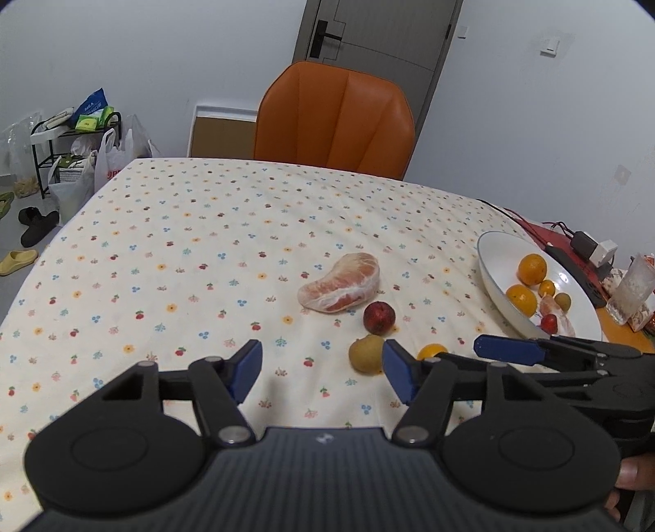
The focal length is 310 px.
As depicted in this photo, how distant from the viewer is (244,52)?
1.322m

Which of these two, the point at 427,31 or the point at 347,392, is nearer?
the point at 347,392

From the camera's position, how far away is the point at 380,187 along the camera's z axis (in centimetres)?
46.8

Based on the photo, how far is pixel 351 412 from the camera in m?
0.180

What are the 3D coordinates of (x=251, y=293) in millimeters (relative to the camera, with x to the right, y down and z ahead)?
(-58, 16, 238)

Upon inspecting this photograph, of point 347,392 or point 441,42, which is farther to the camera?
point 441,42

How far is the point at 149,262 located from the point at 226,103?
1.654 m

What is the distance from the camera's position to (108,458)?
42 mm

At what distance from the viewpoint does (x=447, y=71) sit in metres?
1.434

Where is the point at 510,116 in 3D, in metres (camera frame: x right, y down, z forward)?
(0.828, -0.695, 1.029)

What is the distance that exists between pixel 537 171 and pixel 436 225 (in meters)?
0.914

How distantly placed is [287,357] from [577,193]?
1.106m

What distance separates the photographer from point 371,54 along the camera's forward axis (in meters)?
1.417

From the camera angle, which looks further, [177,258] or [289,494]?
[177,258]

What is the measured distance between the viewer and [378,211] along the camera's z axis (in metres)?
0.392

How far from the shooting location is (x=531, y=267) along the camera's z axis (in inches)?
12.79

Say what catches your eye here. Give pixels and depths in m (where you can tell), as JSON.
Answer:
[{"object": "red fruit", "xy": [379, 318], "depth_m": 0.227}, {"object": "small yellow-orange fruit", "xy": [432, 351]}, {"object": "brownish-green fruit", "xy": [365, 354], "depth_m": 0.195}, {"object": "plastic cup", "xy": [633, 289]}, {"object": "orange chair", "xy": [334, 115], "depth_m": 0.875}, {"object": "peeled pomelo segment", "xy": [340, 282], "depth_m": 0.248}]

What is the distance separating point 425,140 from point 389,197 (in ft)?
5.134
